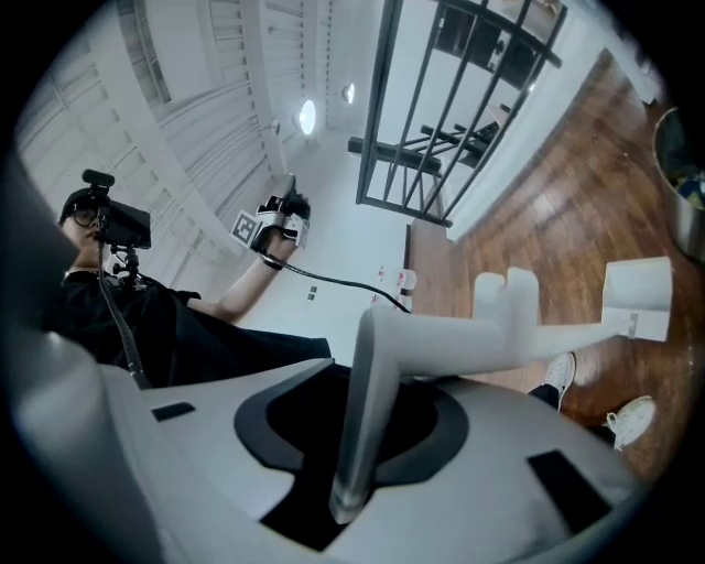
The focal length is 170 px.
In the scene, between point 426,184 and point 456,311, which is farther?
point 426,184

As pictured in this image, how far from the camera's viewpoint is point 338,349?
2.093m

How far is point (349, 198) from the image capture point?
3.016 metres

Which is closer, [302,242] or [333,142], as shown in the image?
[302,242]

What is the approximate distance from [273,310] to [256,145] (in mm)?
2747

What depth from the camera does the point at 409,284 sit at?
2164mm

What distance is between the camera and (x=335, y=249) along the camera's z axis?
2.600 metres

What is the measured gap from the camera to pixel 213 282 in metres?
2.131

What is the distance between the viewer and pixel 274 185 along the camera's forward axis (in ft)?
9.780

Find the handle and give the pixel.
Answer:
(441,343)

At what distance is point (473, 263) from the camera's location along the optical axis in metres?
1.058

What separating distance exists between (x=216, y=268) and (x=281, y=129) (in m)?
2.959

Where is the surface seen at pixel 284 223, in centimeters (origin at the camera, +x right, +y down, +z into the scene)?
(-14.5, -11.6, 32.6)

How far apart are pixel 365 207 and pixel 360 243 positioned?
82.7cm

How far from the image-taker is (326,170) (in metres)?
3.287

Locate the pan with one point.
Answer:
[639,299]

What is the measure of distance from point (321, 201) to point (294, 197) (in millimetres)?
2914

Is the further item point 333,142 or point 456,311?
point 333,142

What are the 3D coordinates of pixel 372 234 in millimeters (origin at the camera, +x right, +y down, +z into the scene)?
(334, -751, 2776)
